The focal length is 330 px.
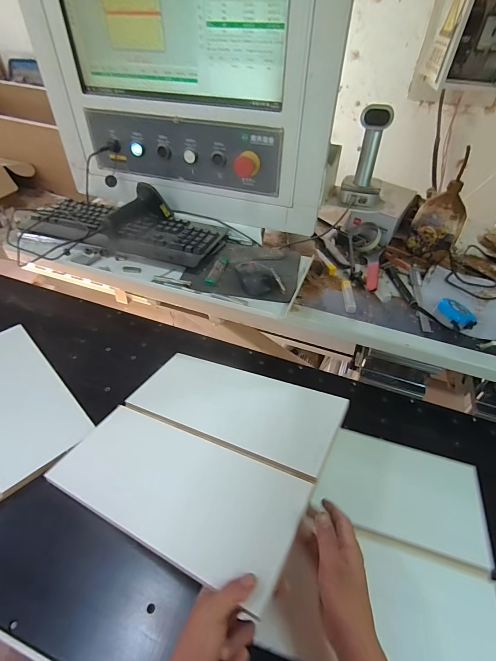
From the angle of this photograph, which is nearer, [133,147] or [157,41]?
[157,41]

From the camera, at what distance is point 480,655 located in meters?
0.43

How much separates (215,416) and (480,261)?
2.753 ft

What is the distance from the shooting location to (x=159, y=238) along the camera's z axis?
706 mm

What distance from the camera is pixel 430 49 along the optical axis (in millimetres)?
1732

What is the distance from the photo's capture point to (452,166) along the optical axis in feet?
7.19

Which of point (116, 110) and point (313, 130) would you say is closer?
point (313, 130)

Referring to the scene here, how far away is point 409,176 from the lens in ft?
7.29

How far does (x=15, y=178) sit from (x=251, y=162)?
768mm

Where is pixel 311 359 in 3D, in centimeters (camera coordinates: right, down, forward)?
(32.0, 14.4, 168.3)

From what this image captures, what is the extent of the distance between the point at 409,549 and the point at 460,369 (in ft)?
1.12

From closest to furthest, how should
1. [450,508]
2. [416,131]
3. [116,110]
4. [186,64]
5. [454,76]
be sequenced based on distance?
[450,508] → [186,64] → [116,110] → [454,76] → [416,131]

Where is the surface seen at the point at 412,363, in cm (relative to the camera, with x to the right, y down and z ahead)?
(35.2, 7.0, 71.6)

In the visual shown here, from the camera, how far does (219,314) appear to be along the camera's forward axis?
3.927 ft

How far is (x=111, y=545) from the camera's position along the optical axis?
507mm

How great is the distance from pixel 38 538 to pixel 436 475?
0.66 meters

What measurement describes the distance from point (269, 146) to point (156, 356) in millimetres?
513

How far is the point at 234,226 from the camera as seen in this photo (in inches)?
29.97

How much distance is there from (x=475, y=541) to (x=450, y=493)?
0.07 m

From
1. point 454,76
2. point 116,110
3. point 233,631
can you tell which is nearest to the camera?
point 233,631

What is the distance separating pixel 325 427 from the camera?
0.54m

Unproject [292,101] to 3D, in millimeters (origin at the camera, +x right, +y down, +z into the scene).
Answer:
(78, -398, 583)
